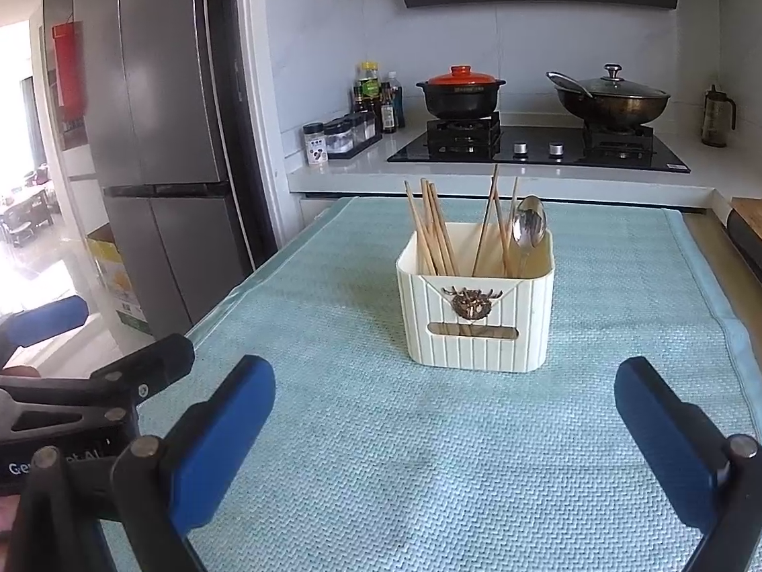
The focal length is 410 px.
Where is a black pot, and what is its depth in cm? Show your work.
Position in the image: (477, 99)
Edge pixels: (425, 101), (496, 99)
Size in the image = sqrt((496 - 425)^2 + (101 - 99)^2) = 71 px
Real size ≈ 19.9 cm
Distance from the camera = focal length * real size / size in the image = 410 * 19.9 / 71 = 114.9 cm
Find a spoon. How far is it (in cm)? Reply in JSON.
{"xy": [529, 217], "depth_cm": 47.8}
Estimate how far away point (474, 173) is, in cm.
90.9
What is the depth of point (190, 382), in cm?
43.3
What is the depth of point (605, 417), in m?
0.37
